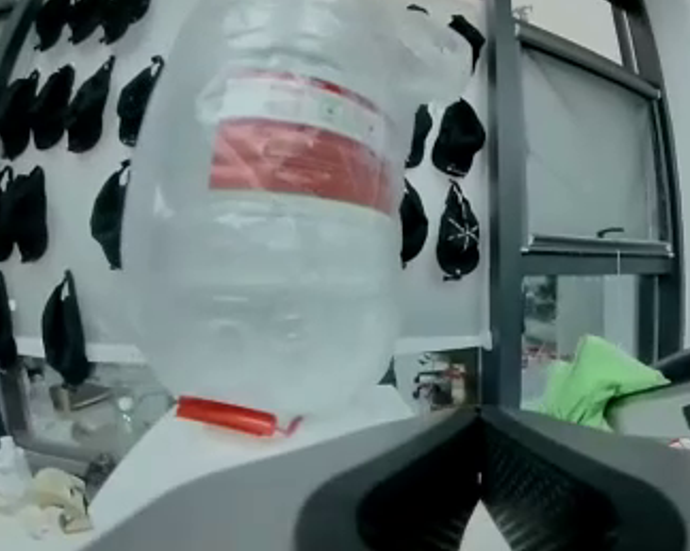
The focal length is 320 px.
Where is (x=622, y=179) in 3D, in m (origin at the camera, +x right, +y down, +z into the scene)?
(1.027, -0.370, 0.870)

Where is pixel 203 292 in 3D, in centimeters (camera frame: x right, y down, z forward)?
(-10.2, 1.3, 24.3)

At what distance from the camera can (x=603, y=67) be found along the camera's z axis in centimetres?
83.4

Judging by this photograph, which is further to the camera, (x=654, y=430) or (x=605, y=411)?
(x=605, y=411)

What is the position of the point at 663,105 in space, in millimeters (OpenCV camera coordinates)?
(1378, -802, 845)

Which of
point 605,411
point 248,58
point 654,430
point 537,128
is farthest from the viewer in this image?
point 537,128

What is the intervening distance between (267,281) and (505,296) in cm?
75.7

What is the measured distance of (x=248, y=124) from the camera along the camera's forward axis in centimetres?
23.3

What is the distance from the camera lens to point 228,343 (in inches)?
9.68

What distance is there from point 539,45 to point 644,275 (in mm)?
1069

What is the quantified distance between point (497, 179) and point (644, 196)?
0.75m

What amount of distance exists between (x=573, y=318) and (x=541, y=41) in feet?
3.44

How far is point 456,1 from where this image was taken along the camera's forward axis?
88.0 centimetres

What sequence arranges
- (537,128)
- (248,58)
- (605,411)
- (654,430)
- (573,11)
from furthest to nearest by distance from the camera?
(573,11)
(537,128)
(248,58)
(605,411)
(654,430)

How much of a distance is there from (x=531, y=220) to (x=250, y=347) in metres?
0.90

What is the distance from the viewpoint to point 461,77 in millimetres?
289

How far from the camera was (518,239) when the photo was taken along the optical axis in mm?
812

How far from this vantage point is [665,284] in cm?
90.6

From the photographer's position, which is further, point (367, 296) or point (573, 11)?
point (573, 11)

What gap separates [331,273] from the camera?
25.1cm

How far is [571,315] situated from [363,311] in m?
1.02

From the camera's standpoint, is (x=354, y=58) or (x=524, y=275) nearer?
(x=354, y=58)

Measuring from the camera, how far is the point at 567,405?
0.616 ft
